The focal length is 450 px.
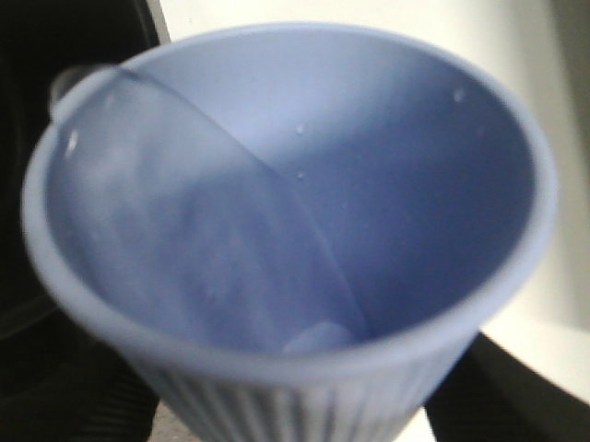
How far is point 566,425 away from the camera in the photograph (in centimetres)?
6.1

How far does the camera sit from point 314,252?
13.6 cm

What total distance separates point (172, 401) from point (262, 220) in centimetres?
5.9

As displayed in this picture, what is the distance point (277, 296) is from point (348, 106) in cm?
6.5

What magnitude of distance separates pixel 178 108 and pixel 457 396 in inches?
3.00

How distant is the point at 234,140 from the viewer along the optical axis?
0.108m

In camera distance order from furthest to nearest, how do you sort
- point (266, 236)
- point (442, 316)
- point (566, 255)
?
point (566, 255) → point (266, 236) → point (442, 316)

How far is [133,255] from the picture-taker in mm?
94

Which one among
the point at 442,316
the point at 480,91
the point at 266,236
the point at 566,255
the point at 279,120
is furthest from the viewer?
the point at 566,255

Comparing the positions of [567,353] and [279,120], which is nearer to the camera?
[279,120]

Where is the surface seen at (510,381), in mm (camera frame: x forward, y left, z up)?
(71, -33, -27)

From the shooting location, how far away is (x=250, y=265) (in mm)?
130

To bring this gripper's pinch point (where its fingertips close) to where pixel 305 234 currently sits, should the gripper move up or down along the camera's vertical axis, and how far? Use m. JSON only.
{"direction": "up", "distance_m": 0.025}

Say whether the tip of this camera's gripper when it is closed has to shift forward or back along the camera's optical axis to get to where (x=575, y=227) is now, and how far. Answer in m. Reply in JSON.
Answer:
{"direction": "forward", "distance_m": 0.202}

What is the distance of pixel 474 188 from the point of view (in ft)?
0.289

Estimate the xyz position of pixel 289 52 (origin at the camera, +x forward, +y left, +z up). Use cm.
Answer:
(10.0, 0.2, 3.5)

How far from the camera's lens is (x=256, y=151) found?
0.112 meters

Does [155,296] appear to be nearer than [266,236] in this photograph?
Yes

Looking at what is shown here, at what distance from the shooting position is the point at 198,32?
397 millimetres

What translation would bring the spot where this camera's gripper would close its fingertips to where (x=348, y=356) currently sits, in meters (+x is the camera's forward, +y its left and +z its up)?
(-0.065, -0.005, 0.015)

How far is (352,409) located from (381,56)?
69 mm

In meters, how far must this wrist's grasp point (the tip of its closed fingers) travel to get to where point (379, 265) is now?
0.029

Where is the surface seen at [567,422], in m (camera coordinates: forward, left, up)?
(0.062, -0.037, -0.029)

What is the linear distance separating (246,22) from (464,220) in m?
0.334

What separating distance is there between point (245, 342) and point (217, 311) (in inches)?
1.45

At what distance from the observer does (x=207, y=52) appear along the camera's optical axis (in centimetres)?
9.6
